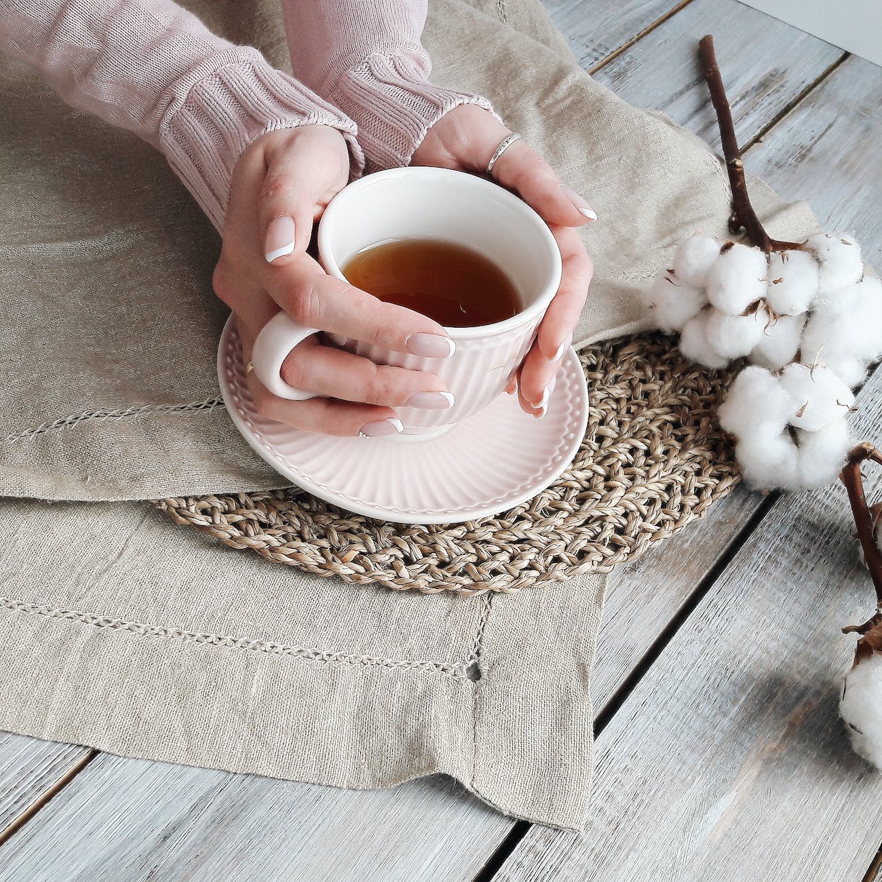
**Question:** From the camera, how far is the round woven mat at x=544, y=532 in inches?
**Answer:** 22.7

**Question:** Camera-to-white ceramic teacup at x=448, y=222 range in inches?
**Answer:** 22.2

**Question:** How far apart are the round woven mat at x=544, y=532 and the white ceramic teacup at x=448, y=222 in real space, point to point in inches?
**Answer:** 5.6

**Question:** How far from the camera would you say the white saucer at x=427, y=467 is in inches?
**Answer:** 22.2

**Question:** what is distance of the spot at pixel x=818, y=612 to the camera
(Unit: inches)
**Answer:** 22.8

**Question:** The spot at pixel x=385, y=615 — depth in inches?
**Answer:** 21.9

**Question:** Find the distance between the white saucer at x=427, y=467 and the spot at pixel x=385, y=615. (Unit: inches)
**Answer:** 2.6

